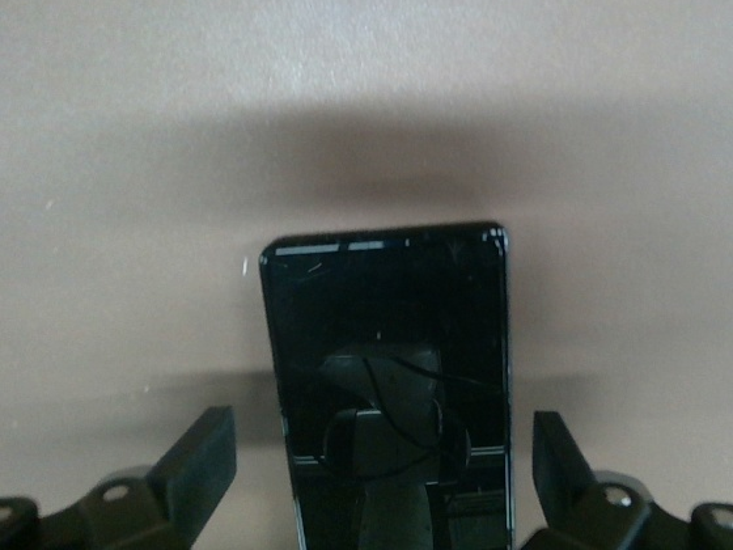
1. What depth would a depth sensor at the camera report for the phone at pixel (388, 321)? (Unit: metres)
0.147 m
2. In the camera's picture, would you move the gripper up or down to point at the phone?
Up
